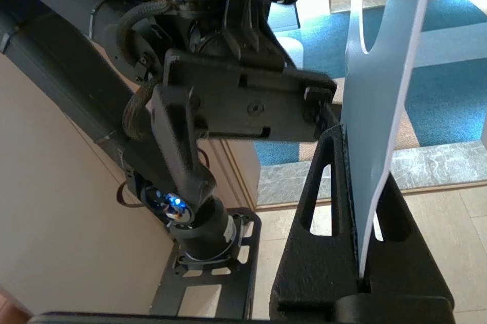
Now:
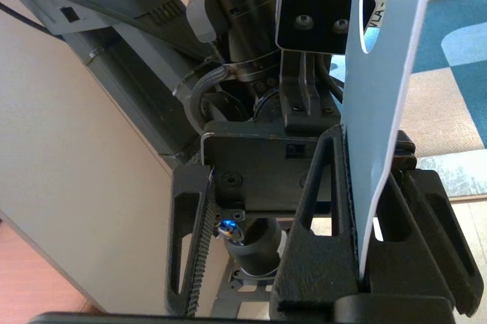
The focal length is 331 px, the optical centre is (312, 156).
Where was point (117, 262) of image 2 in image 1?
[44, 257]
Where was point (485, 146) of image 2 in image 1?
[420, 144]
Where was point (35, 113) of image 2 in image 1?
out of view
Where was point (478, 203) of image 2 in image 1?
[413, 196]
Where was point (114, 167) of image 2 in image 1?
[43, 154]
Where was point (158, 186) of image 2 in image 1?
[93, 177]
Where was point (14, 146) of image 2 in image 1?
out of view
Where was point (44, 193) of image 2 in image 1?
out of view
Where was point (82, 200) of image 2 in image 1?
[3, 190]
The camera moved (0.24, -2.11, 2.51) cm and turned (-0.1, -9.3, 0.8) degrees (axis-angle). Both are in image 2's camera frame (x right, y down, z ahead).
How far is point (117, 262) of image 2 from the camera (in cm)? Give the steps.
Same point in image 1: (44, 257)
Lens distortion: small
Corrected for the turn = (44, 257) rotated by (0.1, 9.3, -0.8) degrees = (125, 249)
Parallax in y = 249 - 262 = -13 px
Pixels from centre = 249 - 156 = 93 px
Depth = (focal length * move down - pixels from centre * move ahead) / parallax = (331 * (-2.11) - 93 * 2.51) / (-13) = (-698.41 - 233.43) / (-13) = -931.84 / (-13) = 71.7 cm
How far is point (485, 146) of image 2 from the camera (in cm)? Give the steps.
Same point in image 1: (420, 144)
Lens distortion: small
Corrected for the turn = (420, 144) rotated by (0.1, 9.3, -0.8) degrees = (483, 141)
Parallax in y = 141 - 146 = -5 px, too small to triangulate
Depth by eye ≈ 130.9 cm
